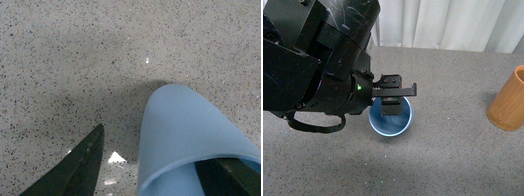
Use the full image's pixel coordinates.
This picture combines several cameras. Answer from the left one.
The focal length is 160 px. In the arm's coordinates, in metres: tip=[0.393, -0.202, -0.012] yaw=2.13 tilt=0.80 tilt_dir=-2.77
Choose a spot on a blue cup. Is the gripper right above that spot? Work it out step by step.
Blue cup: at (183, 130)
Spot straight below the gripper: (144, 134)
Gap right in the image ≈ 0.013 m
Gap up in the image ≈ 0.001 m
Image right, in the arm's axes = (cos(yaw), sin(yaw)) = (cos(2.13), sin(2.13)) = (-0.531, 0.848)
Image up, in the arm's axes = (-sin(yaw), cos(yaw)) = (-0.848, -0.531)
Move = gap right × image right + gap up × image up = 0.013 × (-0.531, 0.848) + 0.001 × (-0.848, -0.531) = (-0.008, 0.010) m
New position = tip + move = (0.393, -0.202) + (-0.008, 0.010) = (0.385, -0.192) m
Length of the move = √((-0.008)² + 0.010²) = 0.013 m
Lined up (within 0.02 m)? 0.013 < 0.02, so yes
